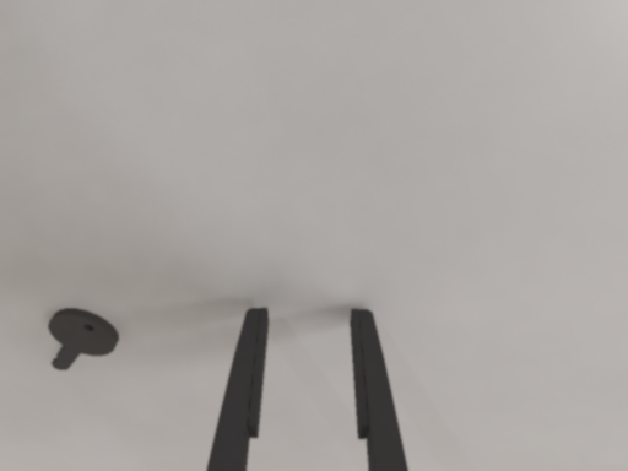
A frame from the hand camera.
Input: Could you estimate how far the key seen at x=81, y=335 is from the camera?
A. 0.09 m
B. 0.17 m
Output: B
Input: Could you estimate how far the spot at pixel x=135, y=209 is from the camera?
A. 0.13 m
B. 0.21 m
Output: A
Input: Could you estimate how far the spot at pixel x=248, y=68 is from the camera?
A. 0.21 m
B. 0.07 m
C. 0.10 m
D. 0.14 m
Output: C
